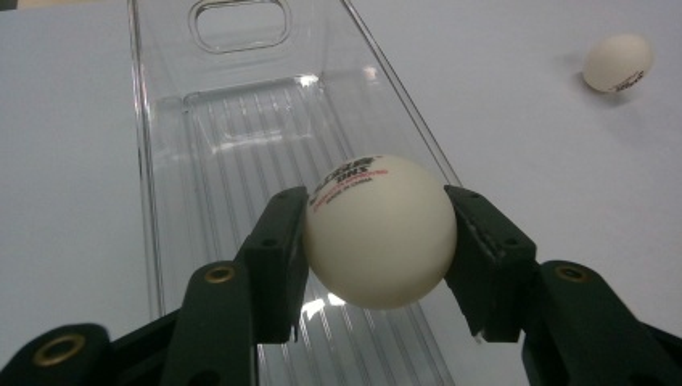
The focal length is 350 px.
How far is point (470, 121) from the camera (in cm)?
23.9
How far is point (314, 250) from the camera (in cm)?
8.4
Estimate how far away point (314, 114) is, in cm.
22.9
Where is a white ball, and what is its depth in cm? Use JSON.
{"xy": [380, 234], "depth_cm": 7.3}
